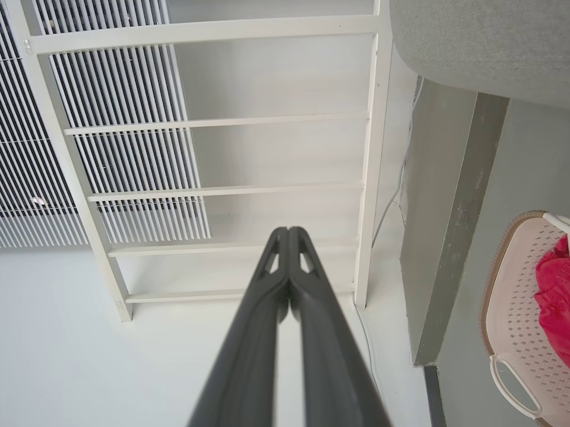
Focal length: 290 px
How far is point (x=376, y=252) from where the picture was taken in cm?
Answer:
109.2
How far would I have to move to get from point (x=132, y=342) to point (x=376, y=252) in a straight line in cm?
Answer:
94.1
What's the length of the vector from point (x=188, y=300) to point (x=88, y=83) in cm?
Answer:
74.8
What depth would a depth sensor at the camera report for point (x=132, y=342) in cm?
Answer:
101.3
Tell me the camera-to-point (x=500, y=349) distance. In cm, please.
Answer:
49.6
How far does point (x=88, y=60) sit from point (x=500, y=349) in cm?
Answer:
109.4
